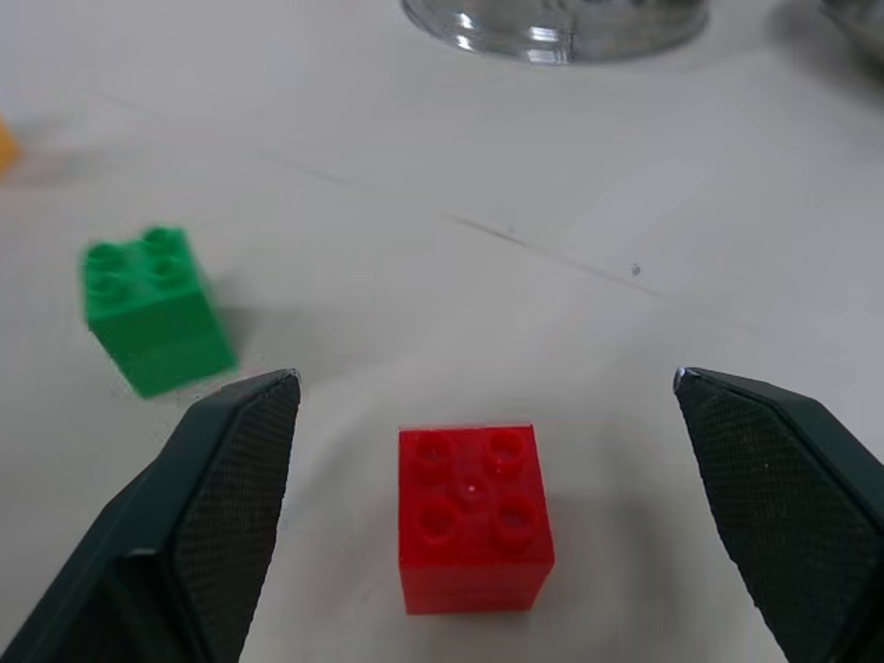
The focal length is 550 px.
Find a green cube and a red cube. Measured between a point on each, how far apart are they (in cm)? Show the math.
Green cube: pixel (154, 311), depth ≈ 15.3 cm
Red cube: pixel (473, 514), depth ≈ 11.1 cm
Offset in the image plane ≈ 9.7 cm
Depth offset = 15.3 − 11.1 = 4.2 cm
Distance = √(offset in the image plane² + depth offset²) = √(9.7² + 4.2²) = 10.6 cm
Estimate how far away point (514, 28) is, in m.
0.324
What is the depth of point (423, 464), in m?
0.115
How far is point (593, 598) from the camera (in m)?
0.126
